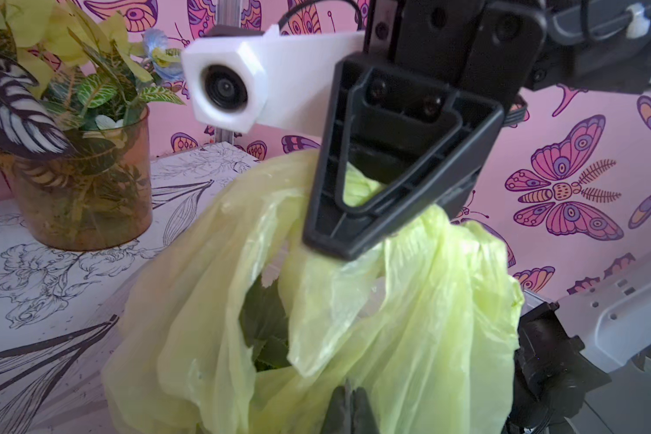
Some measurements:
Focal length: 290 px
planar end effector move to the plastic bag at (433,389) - right 25 mm / up 9 mm
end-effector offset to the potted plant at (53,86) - left 315 mm / up 83 mm / forward 282 mm
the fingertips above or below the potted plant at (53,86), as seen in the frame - below
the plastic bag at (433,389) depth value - 89 mm
